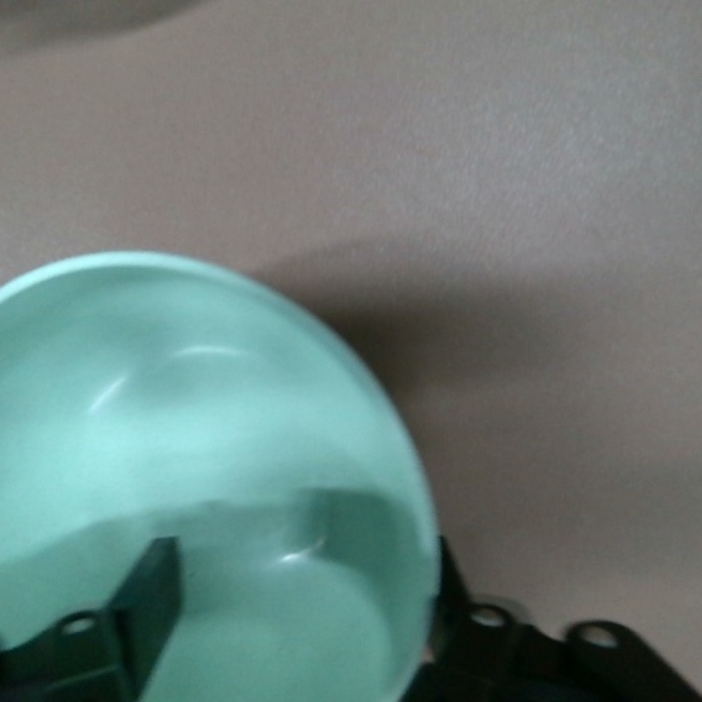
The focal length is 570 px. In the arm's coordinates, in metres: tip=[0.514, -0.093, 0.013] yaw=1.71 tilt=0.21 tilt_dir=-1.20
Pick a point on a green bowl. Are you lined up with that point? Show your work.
Green bowl: at (158, 468)
Where the gripper would land: (307, 540)
Gap right in the picture ≈ -0.049 m
Gap up in the picture ≈ 0.020 m
Picture right, in the arm's axes = (cos(yaw), sin(yaw)) = (cos(1.71), sin(1.71)) = (-0.139, 0.990)
Picture up, in the arm's axes = (-sin(yaw), cos(yaw)) = (-0.990, -0.139)
Move = gap right × picture right + gap up × picture up = -0.049 × (-0.139, 0.990) + 0.020 × (-0.990, -0.139) = (-0.013, -0.051) m
New position = tip + move = (0.514, -0.093) + (-0.013, -0.051) = (0.501, -0.144) m
Distance to move = √((-0.013)² + (-0.051)²) = 0.053 m
Lined up (within 0.02 m)? 0.053 ≥ 0.02, so no
